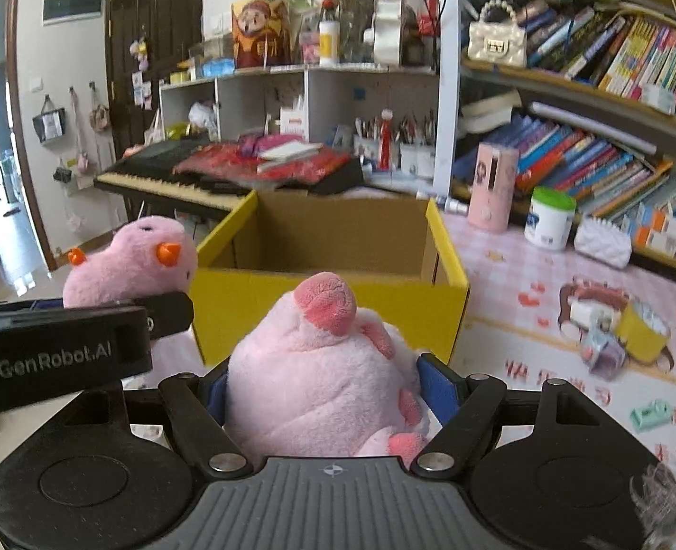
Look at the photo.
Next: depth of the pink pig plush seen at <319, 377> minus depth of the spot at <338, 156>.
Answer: About -73.5 centimetres
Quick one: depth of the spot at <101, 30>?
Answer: About 160.7 centimetres
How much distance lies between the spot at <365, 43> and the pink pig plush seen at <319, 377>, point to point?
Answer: About 95.0 centimetres
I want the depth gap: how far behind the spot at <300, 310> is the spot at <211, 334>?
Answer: About 20.7 centimetres
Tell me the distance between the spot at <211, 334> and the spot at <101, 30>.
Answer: About 266.6 centimetres
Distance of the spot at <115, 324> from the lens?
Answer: About 8.0 centimetres
